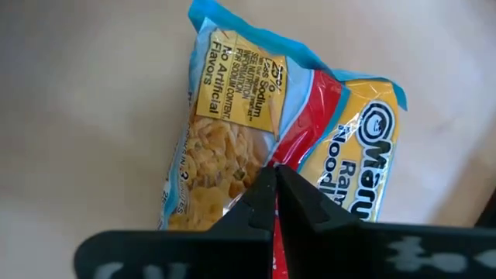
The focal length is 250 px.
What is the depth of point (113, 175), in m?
0.124
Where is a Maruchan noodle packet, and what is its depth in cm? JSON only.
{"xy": [290, 111], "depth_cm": 10.7}
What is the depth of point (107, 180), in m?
0.123
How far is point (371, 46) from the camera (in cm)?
15.5
